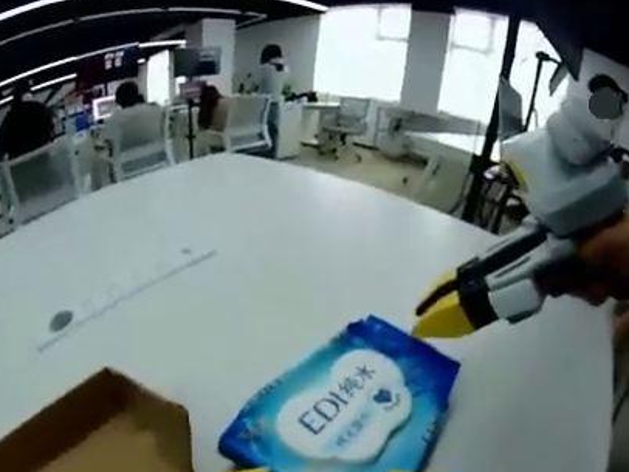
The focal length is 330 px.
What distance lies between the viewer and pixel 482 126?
360.5 centimetres

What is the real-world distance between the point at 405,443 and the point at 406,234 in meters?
0.420

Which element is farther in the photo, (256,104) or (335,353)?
(256,104)

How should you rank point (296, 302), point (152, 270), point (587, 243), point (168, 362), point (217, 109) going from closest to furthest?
1. point (587, 243)
2. point (168, 362)
3. point (296, 302)
4. point (152, 270)
5. point (217, 109)

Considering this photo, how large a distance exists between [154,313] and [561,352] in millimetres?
513

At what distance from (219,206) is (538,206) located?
57.5 centimetres

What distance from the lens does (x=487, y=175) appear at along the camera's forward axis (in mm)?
753

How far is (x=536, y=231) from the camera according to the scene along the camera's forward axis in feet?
0.663

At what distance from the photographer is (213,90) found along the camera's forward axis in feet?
9.160

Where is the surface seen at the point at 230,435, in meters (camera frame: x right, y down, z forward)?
(-0.058, 0.128, 0.181)

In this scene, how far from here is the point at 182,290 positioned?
0.388 metres

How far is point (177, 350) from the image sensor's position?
11.64 inches

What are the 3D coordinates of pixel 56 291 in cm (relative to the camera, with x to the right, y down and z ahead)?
(-39.0, 5.3, 37.8)

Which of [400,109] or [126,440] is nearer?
[126,440]

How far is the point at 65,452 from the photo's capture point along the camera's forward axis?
160 millimetres

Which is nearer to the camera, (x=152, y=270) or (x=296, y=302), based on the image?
(x=296, y=302)

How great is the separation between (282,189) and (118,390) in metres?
0.584

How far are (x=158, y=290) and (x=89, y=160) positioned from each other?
8.446 ft

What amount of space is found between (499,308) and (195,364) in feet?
0.870

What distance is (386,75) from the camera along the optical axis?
4.222 m

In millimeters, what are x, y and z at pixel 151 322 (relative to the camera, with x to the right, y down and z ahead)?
(-188, 89, 331)

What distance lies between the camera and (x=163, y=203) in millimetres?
667

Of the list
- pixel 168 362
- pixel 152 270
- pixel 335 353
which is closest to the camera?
pixel 335 353
